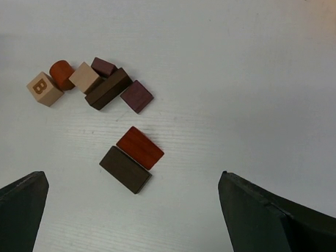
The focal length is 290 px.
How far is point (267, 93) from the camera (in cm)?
33.1
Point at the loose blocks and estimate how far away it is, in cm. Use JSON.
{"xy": [91, 82], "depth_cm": 35.6}
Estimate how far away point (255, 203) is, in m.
0.10
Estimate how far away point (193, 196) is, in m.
0.34
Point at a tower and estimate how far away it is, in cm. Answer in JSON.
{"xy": [132, 158], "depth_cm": 34.2}
